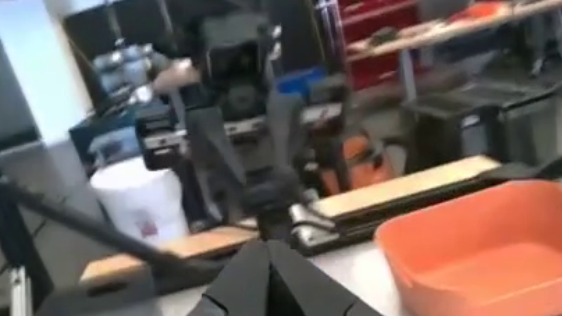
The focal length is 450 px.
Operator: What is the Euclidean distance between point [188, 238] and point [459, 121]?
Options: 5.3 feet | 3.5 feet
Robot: 5.3 feet
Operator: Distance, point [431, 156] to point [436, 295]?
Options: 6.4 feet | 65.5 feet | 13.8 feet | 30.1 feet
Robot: 6.4 feet
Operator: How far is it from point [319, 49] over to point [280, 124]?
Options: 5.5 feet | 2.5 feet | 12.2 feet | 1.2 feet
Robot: 12.2 feet
